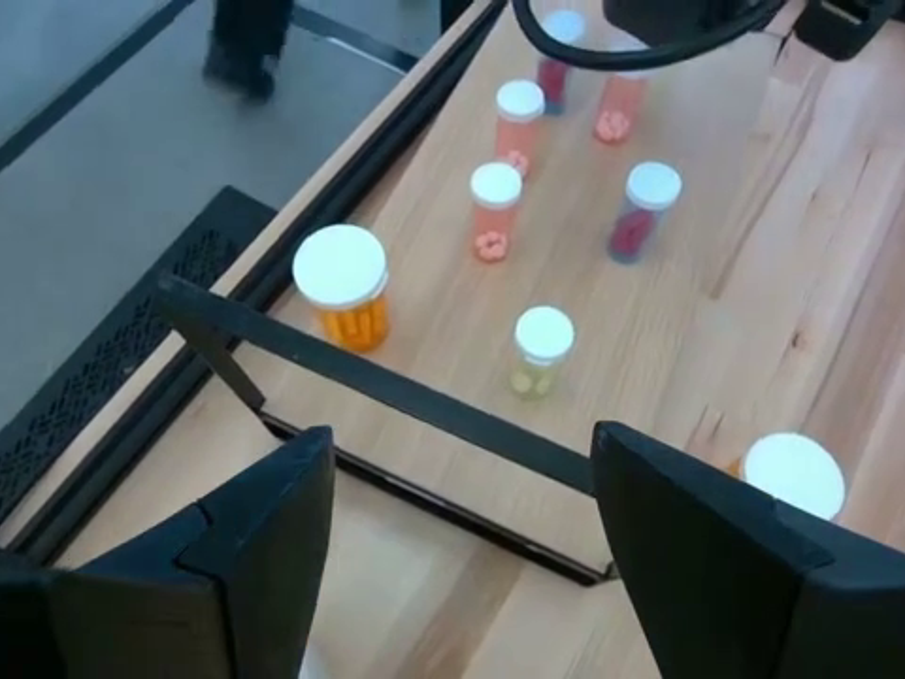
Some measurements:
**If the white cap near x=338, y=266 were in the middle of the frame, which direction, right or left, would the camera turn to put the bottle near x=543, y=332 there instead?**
right

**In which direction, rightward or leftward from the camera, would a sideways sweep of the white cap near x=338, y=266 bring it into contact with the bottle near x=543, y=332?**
rightward

